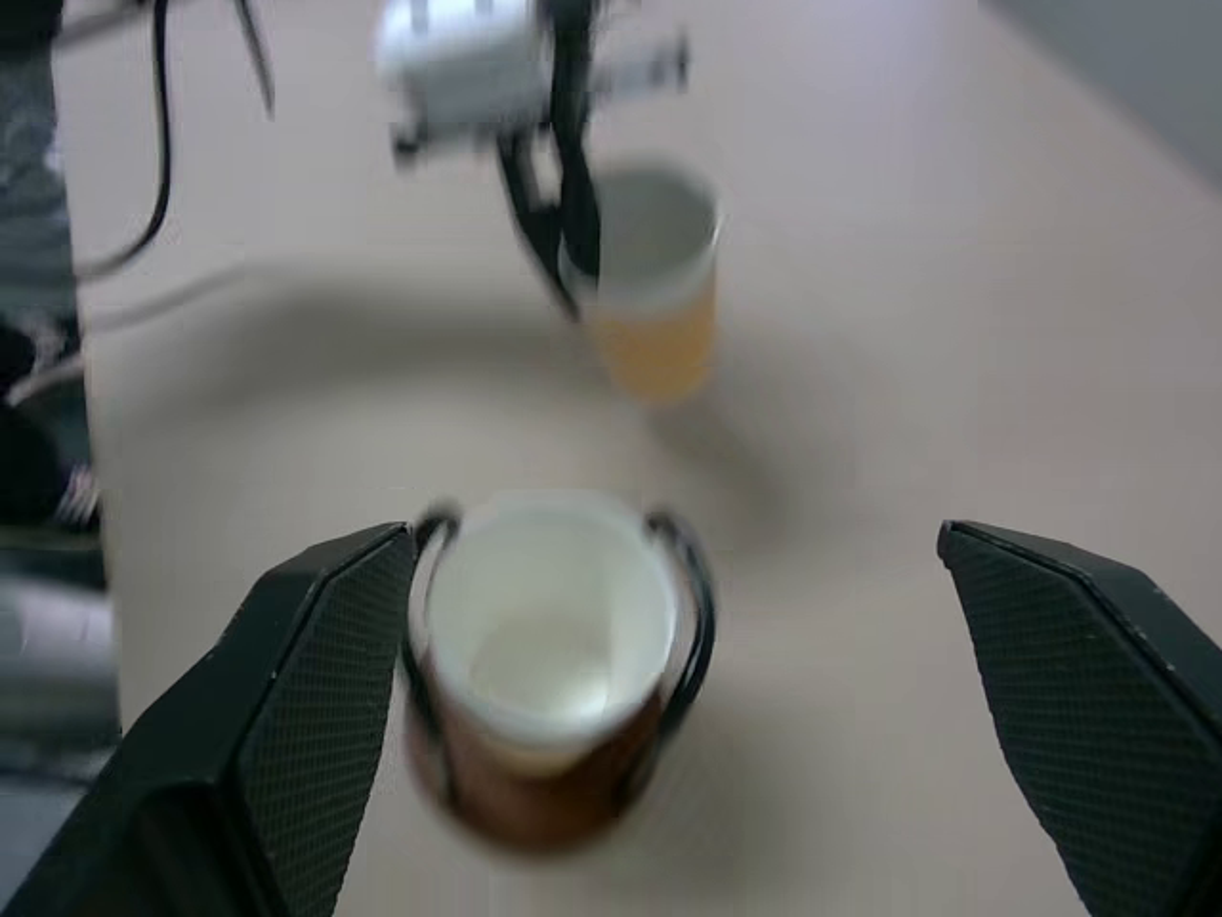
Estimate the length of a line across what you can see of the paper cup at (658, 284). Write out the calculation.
True span ≈ 6.4 cm
Endpoints: (564, 279), (715, 287)
Apparent span = √((715 - 564)² + (287 - 279)²) = 151 px
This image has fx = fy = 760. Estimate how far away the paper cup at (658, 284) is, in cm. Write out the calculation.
Depth = focal length · true span / apparent span = 760 · 6.4 / 151 = 32.2 cm
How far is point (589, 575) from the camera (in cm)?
27.9
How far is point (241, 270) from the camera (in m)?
0.424
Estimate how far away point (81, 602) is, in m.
0.498
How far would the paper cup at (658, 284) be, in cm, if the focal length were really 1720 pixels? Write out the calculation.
Depth = focal length · true span / apparent span = 1720 · 6.4 / 151 = 72.9 cm
